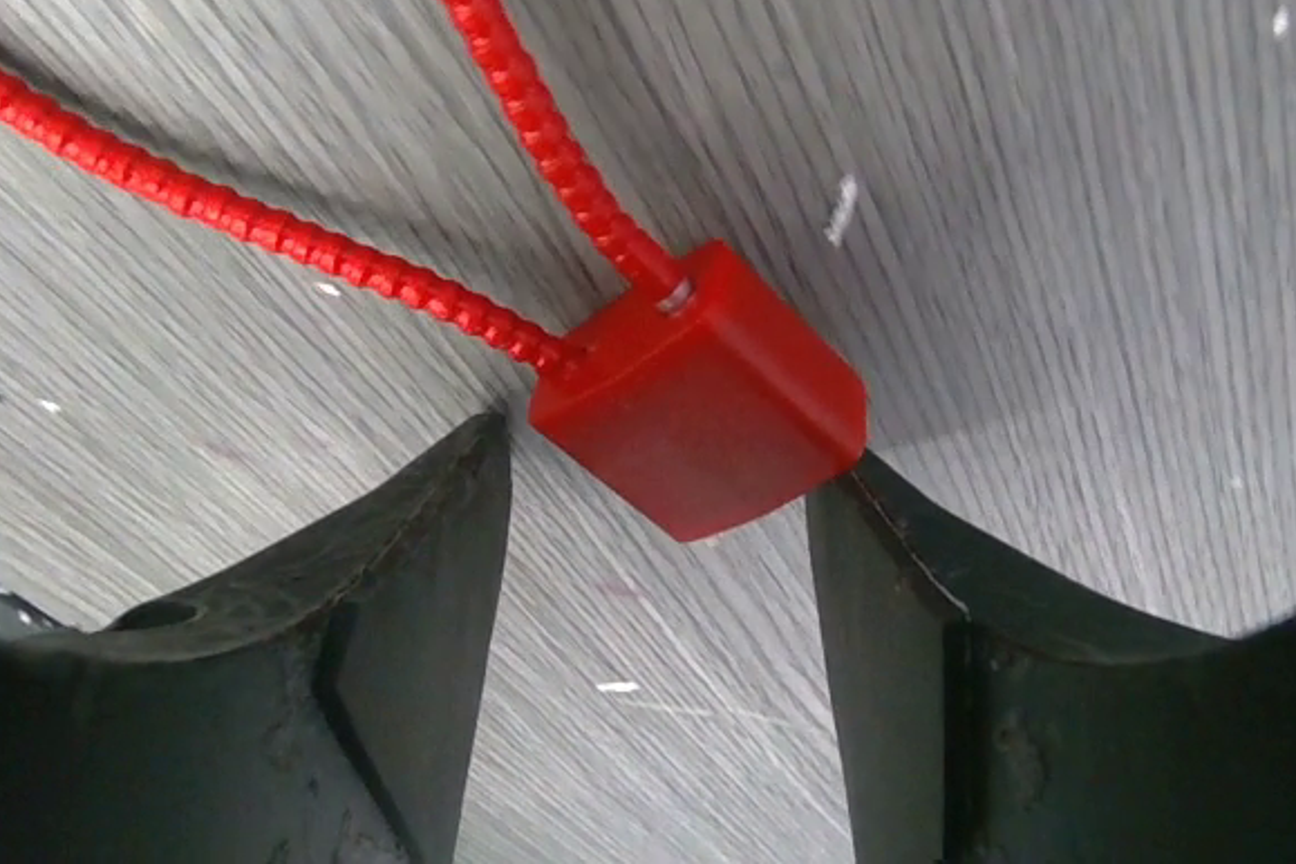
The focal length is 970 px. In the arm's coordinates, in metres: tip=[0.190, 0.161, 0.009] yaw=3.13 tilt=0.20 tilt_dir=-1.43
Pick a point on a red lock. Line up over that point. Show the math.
Red lock: pixel (706, 406)
Where the gripper would land: (655, 439)
Gap right in the image ≈ 0.008 m
Gap up in the image ≈ 0.025 m
Image right, in the arm's axes = (cos(yaw), sin(yaw)) = (cos(3.13), sin(3.13)) = (-1.000, 0.012)
Image up, in the arm's axes = (-sin(yaw), cos(yaw)) = (-0.012, -1.000)
Move = gap right × image right + gap up × image up = 0.008 × (-1.000, 0.012) + 0.025 × (-0.012, -1.000) = (-0.008, -0.025) m
Target = tip + move = (0.190, 0.161) + (-0.008, -0.025) = (0.182, 0.136) m
Distance to move = √((-0.008)² + (-0.025)²) = 0.026 m
Lined up to begin with (within 0.02 m)? 0.026 ≥ 0.02, so no
